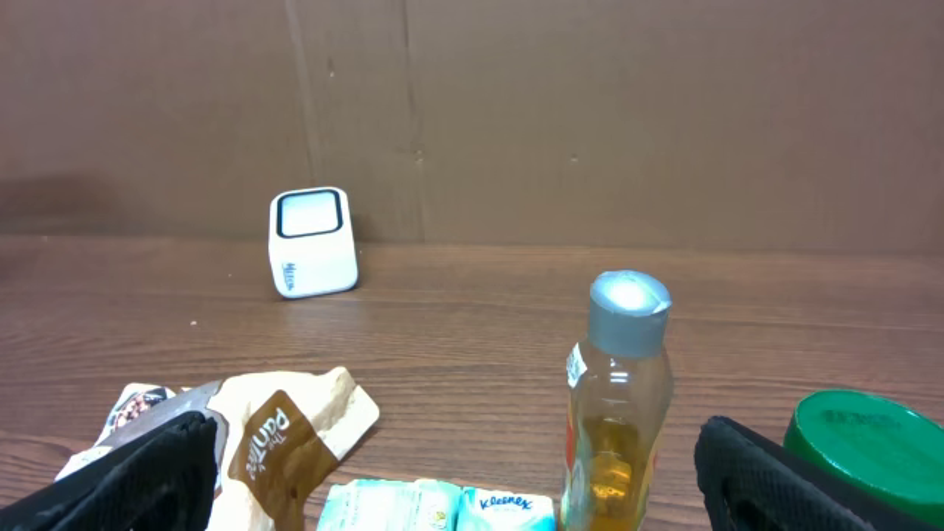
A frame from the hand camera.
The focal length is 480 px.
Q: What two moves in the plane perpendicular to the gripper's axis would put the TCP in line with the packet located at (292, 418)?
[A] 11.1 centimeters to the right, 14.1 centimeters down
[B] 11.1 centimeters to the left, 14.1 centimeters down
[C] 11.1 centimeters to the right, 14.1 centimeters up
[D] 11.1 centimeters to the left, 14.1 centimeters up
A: [B]
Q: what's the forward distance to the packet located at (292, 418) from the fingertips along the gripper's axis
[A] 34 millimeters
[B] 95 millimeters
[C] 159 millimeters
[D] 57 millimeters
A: [C]
